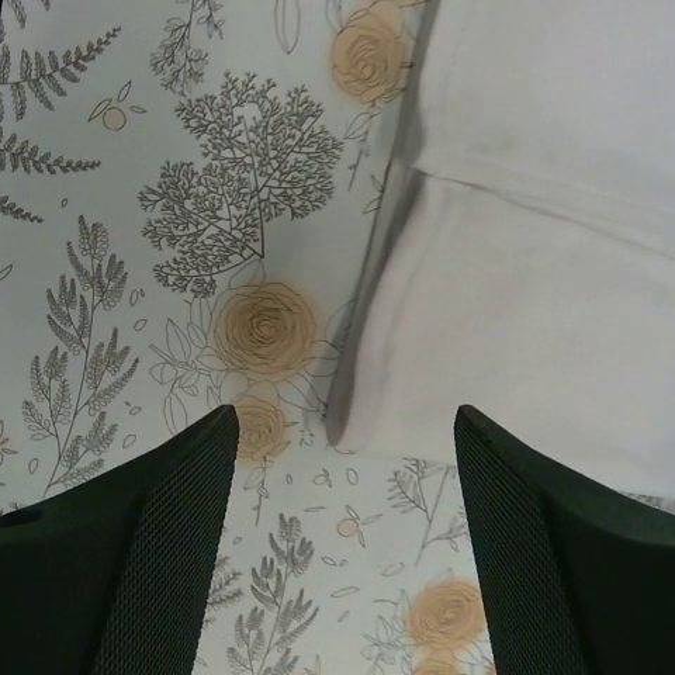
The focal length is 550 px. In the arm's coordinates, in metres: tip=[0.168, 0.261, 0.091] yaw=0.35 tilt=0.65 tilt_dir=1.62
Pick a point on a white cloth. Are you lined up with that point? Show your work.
White cloth: pixel (599, 294)
Where the gripper would land if lowered vertically: (305, 346)
Error right in the picture ≈ 0.130 m
Error up in the picture ≈ 0.017 m
Picture right, in the arm's axes = (cos(yaw), sin(yaw)) = (cos(0.35), sin(0.35)) = (0.939, 0.343)
Picture up, in the arm's axes = (-sin(yaw), cos(yaw)) = (-0.343, 0.939)
Move = error right × picture right + error up × picture up = 0.130 × (0.939, 0.343) + 0.017 × (-0.343, 0.939) = (0.116, 0.061) m
Target = tip + move = (0.168, 0.261) + (0.116, 0.061) = (0.284, 0.322) m
Length of the move = √(0.116² + 0.061²) = 0.131 m
Lined up (within 0.02 m)? 0.131 ≥ 0.02, so no
